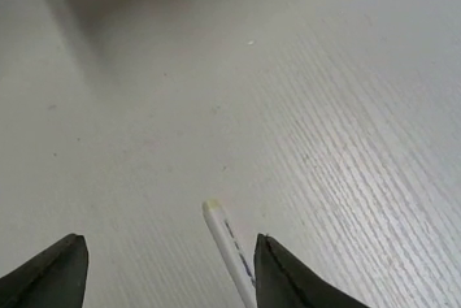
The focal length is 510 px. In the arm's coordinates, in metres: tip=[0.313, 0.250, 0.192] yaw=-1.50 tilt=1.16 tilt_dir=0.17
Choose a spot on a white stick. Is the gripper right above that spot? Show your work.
White stick: pixel (233, 255)
Spot straight below the gripper: (243, 289)
Gap right in the image ≈ -0.005 m
Gap up in the image ≈ 0.021 m
Image right, in the arm's axes = (cos(yaw), sin(yaw)) = (cos(-1.50), sin(-1.50)) = (0.071, -0.997)
Image up, in the arm's axes = (-sin(yaw), cos(yaw)) = (0.997, 0.071)
Move = gap right × image right + gap up × image up = -0.005 × (0.071, -0.997) + 0.021 × (0.997, 0.071) = (0.021, 0.006) m
Goal = tip + move = (0.313, 0.250) + (0.021, 0.006) = (0.334, 0.256) m
Length of the move = √(0.021² + 0.006²) = 0.022 m
Lined up (within 0.02 m)? 0.022 ≥ 0.02, so no
